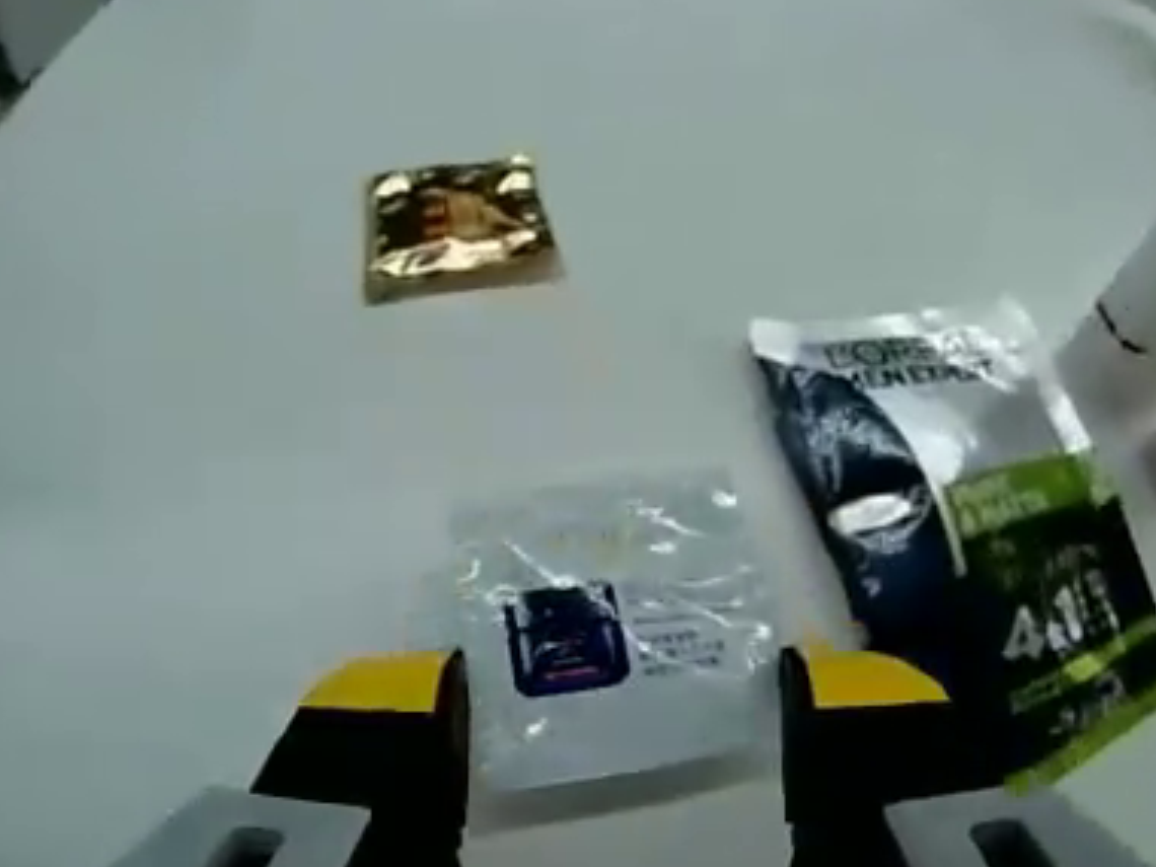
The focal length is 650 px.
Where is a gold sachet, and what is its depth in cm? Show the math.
Position in the image: (457, 223)
Edge pixels: (368, 238), (545, 211)
Span in the image = sqrt((545 - 368)**2 + (238 - 211)**2) = 179 px
True span ~ 6.3 cm
Distance = focal length * true span / span in the image = 650 * 6.3 / 179 = 22.9 cm
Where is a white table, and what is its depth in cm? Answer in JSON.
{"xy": [634, 25], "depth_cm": 31.7}
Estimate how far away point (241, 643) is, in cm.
12.9
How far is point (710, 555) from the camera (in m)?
0.136
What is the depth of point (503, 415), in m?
0.173
